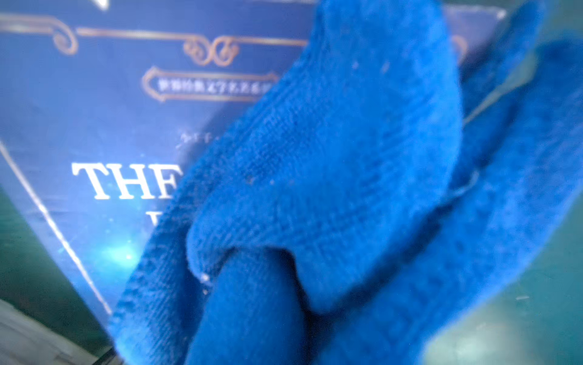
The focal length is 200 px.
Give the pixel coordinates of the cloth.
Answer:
(331, 177)

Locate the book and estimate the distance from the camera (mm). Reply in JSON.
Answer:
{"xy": [95, 104], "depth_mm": 61}

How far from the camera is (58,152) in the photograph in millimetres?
67

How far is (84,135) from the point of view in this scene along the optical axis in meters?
0.065

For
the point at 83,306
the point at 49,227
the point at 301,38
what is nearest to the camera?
the point at 301,38

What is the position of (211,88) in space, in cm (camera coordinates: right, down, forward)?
(-2.3, -2.5, 6.0)

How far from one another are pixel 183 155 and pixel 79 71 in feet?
0.109

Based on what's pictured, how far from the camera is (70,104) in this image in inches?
2.40

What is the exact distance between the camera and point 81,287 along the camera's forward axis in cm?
9.8

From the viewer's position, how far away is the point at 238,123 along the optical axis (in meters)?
0.063

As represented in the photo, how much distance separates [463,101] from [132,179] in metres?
0.111

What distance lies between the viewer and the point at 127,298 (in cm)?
7.0

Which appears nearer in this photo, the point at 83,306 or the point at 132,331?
the point at 132,331

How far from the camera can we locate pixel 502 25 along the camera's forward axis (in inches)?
2.19

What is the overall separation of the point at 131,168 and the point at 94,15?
0.040 meters

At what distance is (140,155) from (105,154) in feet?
0.037

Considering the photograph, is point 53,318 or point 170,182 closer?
point 170,182

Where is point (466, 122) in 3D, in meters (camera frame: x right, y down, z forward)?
(0.054, -0.016, 0.062)

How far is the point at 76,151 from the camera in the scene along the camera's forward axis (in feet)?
0.222
